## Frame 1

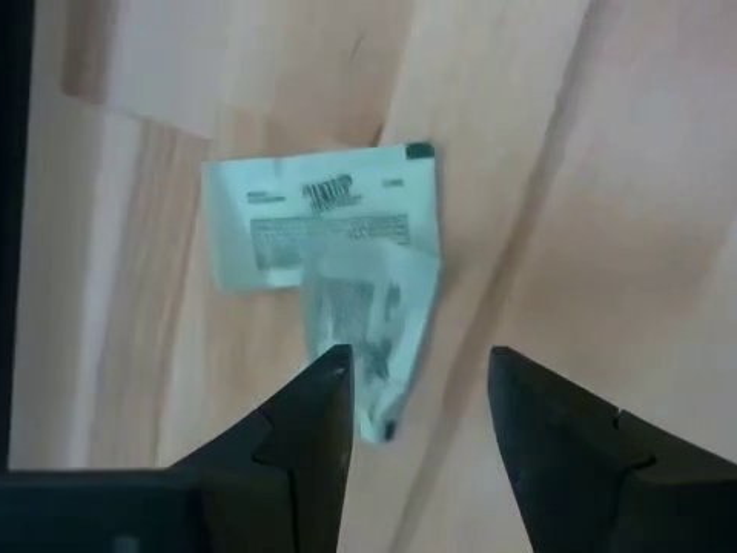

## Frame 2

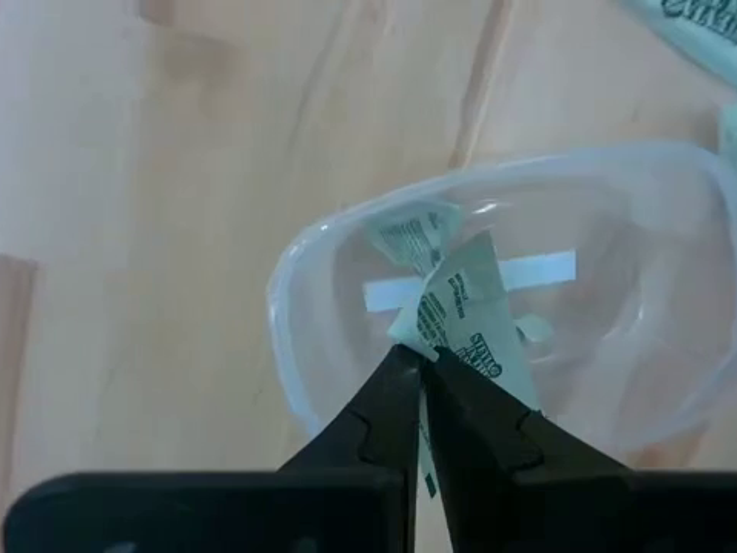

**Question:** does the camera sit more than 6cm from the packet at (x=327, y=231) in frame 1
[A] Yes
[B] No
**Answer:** [A] Yes

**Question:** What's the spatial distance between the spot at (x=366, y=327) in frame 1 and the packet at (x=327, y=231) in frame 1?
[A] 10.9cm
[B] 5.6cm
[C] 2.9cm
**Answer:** [C] 2.9cm

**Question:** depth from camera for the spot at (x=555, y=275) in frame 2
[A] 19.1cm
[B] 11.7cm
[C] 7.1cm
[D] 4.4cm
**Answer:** [A] 19.1cm

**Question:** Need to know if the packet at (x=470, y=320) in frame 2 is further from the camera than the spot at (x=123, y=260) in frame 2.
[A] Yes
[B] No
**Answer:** [B] No

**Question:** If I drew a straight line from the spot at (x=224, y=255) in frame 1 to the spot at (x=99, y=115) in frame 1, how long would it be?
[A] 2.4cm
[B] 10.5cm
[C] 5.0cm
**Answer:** [C] 5.0cm

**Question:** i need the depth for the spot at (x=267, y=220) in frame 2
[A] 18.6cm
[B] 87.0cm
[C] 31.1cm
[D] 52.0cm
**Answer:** [A] 18.6cm

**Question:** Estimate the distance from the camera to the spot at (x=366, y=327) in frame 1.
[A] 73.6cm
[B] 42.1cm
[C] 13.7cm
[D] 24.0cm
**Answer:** [C] 13.7cm

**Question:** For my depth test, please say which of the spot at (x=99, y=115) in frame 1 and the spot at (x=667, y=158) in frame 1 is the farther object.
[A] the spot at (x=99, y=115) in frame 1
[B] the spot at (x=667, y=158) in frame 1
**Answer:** [A] the spot at (x=99, y=115) in frame 1

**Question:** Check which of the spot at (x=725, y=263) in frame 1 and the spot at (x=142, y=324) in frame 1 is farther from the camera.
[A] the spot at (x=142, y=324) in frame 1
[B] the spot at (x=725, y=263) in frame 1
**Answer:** [A] the spot at (x=142, y=324) in frame 1

